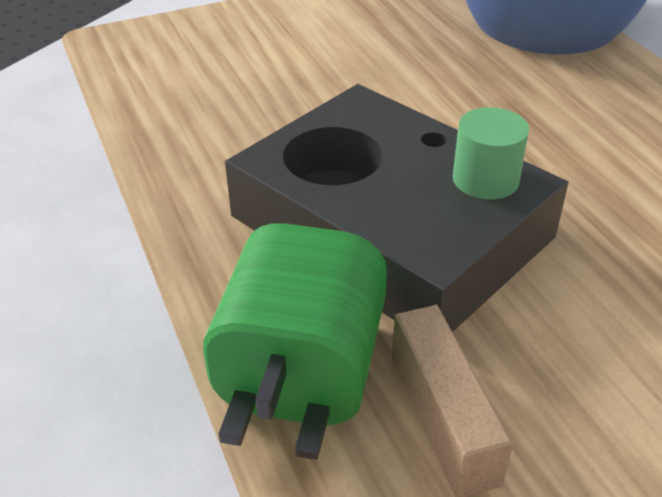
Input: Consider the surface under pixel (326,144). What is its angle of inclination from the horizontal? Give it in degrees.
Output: 90
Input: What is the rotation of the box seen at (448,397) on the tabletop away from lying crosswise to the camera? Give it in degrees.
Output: 74
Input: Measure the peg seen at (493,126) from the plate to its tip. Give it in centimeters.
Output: 2
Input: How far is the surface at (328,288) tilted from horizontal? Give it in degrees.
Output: 7
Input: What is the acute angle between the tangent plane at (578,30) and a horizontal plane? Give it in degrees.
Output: 70
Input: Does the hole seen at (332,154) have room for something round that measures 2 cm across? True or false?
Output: True.
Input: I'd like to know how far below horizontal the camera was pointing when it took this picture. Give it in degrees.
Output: 42
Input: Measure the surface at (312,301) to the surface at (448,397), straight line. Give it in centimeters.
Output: 5
